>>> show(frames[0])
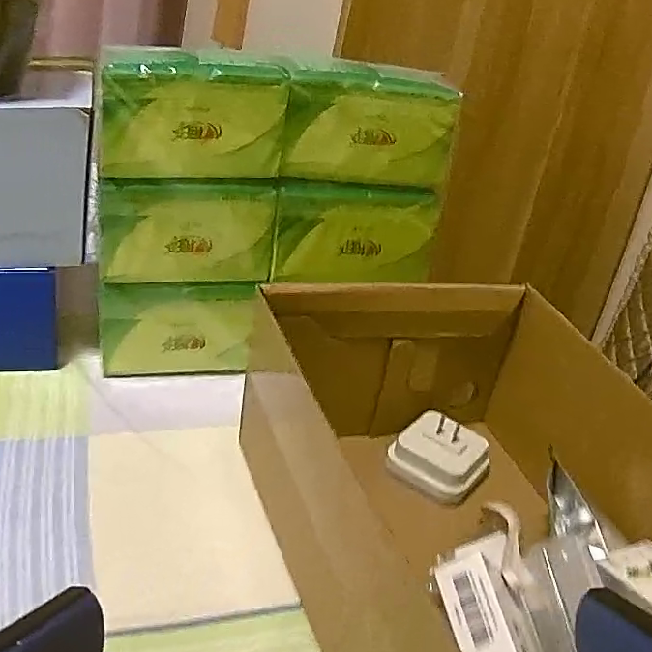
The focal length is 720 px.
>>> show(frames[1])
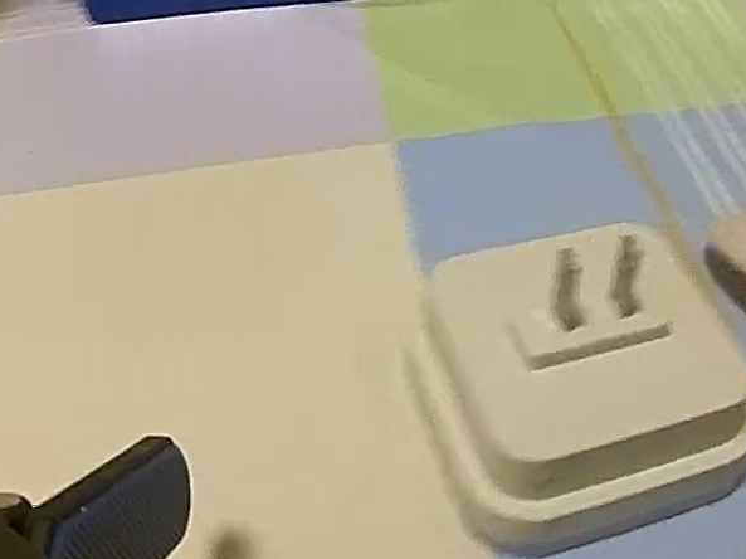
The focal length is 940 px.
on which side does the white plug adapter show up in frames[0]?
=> Right
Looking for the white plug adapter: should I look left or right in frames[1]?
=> Right
